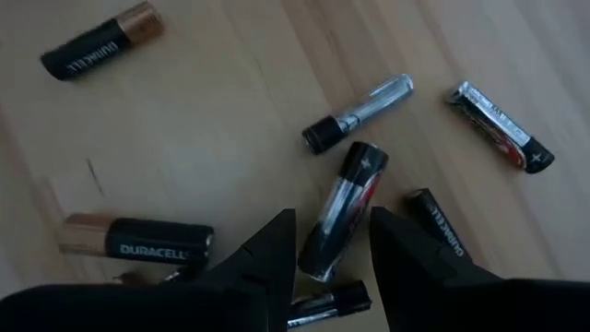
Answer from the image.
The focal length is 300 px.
* **lateral and vertical fingertip move to the battery at x=525, y=151 (mm; use signs: + is right and up):** (+71, +24)
